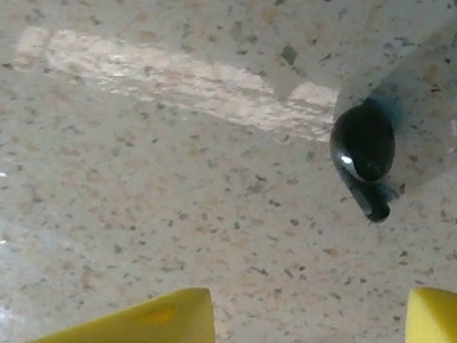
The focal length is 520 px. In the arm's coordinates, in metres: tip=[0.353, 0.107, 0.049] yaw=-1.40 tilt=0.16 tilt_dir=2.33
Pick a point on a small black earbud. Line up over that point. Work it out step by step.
Small black earbud: at (362, 133)
Where the gripper would land: (328, 182)
Gap right in the picture ~ 0.007 m
Gap up in the picture ~ 0.021 m
Picture right, in the arm's axes = (cos(yaw), sin(yaw)) = (cos(-1.40), sin(-1.40)) = (0.170, -0.985)
Picture up, in the arm's axes = (-sin(yaw), cos(yaw)) = (0.985, 0.170)
Move = gap right * picture right + gap up * picture up = 0.007 * (0.170, -0.985) + 0.021 * (0.985, 0.170) = (0.022, -0.003) m
Target = tip + move = (0.353, 0.107) + (0.022, -0.003) = (0.375, 0.104) m
Length of the move = sqrt(0.022**2 + (-0.003)**2) = 0.022 m
Lined up to begin with (within 0.02 m)? 0.022 >= 0.02, so no
